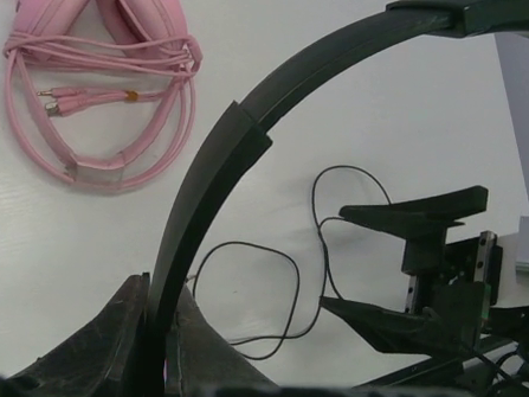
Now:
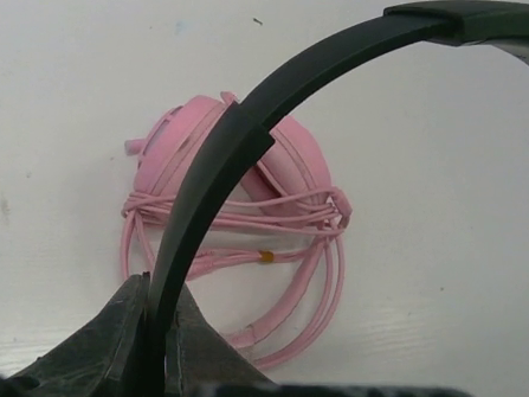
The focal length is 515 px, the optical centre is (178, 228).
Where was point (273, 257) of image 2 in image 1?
[137, 97]
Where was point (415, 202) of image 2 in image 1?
[252, 52]
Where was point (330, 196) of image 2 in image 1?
[186, 43]
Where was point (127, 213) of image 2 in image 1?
[8, 53]
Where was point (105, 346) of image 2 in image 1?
on the gripper
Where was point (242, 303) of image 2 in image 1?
[111, 136]
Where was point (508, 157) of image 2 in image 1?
[324, 17]
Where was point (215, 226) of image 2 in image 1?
[87, 68]
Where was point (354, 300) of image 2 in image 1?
[201, 133]
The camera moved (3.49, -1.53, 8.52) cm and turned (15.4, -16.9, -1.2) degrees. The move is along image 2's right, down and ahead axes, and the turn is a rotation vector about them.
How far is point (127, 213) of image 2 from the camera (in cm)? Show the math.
Match in image 1: (8, 53)
Lens distortion: small
Corrected for the turn = (8, 53) rotated by (-15.4, 16.9, 1.2) degrees = (173, 202)
Shift in x = 173 - 127 = 46 px
Pixels from centre = 173 - 178 = -5 px
Depth = (focal length · move right - pixels from centre · move ahead) / shift = (515 · 3.49 - (-5) · 8.52) / 46 = (1797.35 - (-42.6)) / 46 = 1839.95 / 46 = 40.0 cm
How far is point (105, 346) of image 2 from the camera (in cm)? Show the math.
Match in image 1: it moves with the camera, so can't triangulate
Depth by eye ≈ 9.1 cm
